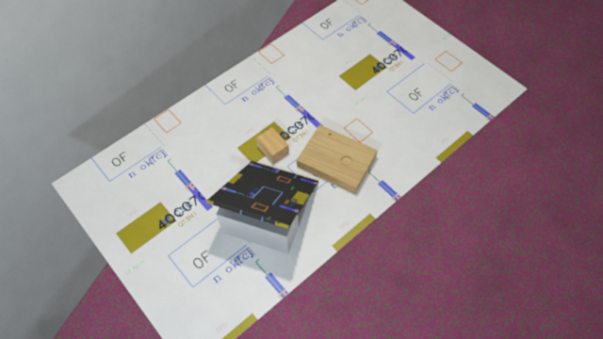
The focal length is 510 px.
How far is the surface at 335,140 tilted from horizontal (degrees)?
1
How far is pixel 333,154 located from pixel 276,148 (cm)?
8
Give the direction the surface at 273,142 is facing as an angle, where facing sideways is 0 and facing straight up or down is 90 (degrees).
90
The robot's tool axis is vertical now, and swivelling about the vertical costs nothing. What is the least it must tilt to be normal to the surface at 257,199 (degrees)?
39
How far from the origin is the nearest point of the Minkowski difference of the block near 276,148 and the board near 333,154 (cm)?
2
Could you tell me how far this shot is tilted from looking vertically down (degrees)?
30
